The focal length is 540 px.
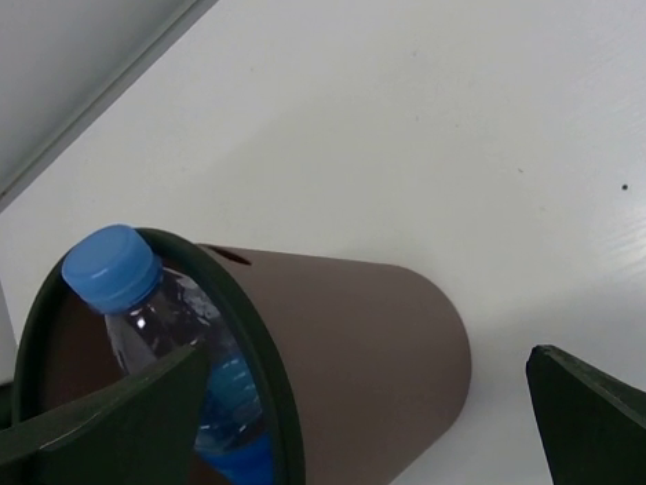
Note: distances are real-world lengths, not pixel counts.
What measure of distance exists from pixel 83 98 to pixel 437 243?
1.729 feet

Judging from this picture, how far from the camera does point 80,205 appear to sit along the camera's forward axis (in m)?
0.713

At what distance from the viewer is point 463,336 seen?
0.401m

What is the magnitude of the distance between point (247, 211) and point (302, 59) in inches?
5.97

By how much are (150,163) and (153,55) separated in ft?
0.394

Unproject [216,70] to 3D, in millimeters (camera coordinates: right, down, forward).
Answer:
(-106, -174, 576)

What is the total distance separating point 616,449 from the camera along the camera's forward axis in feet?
0.295

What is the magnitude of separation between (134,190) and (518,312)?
0.459 m

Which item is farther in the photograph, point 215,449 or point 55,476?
point 215,449

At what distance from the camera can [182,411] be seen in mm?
132

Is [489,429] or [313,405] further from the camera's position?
[489,429]

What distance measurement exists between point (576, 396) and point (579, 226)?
0.287 m

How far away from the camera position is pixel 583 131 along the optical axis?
36.5cm

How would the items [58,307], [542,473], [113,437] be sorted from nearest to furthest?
[113,437] → [58,307] → [542,473]

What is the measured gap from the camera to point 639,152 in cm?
34.3

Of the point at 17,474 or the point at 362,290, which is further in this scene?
the point at 362,290

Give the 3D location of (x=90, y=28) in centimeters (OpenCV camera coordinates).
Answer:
(-25.2, -23.3, 63.2)

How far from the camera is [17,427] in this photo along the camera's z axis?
3.59 inches

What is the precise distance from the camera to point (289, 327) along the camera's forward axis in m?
0.226

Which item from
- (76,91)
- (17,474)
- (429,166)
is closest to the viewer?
(17,474)

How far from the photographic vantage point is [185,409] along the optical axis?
0.133 m

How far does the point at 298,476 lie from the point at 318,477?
15 mm

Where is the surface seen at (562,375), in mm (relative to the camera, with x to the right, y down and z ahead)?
(55, 30, 117)
